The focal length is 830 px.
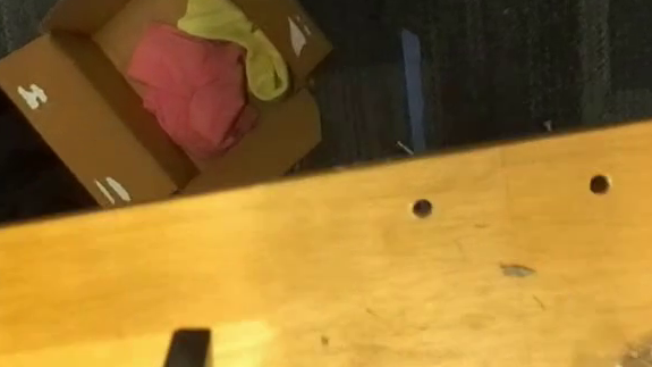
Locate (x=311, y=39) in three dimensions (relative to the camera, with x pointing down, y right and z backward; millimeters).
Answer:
(-177, -19, -1045)

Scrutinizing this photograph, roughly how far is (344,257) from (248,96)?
34.09 inches

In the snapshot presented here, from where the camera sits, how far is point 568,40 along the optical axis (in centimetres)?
125.2

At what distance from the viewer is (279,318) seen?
1.340 ft

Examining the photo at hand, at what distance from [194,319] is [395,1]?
3.040 ft

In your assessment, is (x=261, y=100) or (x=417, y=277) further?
(x=261, y=100)

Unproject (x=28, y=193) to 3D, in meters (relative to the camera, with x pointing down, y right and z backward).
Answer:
(0.015, -0.446, -1.228)

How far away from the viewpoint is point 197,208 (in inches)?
15.91

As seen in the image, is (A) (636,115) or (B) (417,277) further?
(A) (636,115)

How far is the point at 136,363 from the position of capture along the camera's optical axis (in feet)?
1.37

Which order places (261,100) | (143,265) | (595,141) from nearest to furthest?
(595,141), (143,265), (261,100)

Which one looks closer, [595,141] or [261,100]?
[595,141]

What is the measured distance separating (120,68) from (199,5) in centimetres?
15.5

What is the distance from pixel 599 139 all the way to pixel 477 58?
902mm

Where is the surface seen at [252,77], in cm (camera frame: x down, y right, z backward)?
(-15.2, -10.8, -121.7)

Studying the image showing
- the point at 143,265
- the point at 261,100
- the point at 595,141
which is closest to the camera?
the point at 595,141

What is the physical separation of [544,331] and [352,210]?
0.11 metres

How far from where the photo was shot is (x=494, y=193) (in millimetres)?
392

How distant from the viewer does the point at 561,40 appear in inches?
49.33

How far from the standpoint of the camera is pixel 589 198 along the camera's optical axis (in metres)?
0.39

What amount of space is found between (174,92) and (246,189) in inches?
34.75

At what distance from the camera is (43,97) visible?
3.557 ft

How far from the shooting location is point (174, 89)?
125.1cm
